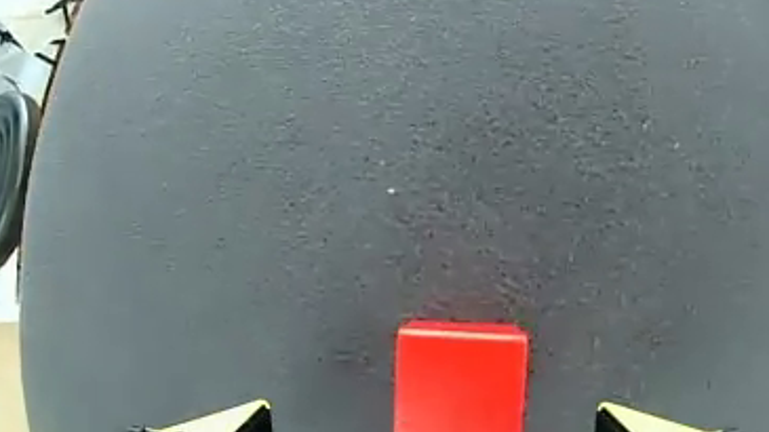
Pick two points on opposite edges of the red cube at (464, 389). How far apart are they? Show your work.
Actual size: about 3.2 cm
Opposite edges: (395, 387), (528, 392)
Size in the image = sqrt((528 - 395)^2 + (392 - 387)^2) = 133 px
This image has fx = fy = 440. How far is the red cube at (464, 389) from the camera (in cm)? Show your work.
Depth = focal length * actual size / size in the image = 440 * 3.2 / 133 = 10.6 cm
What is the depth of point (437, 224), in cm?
13.6
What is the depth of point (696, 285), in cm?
12.7
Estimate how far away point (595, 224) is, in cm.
13.2
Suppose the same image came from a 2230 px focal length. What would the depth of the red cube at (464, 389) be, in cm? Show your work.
Depth = focal length * actual size / size in the image = 2230 * 3.2 / 133 = 53.7 cm
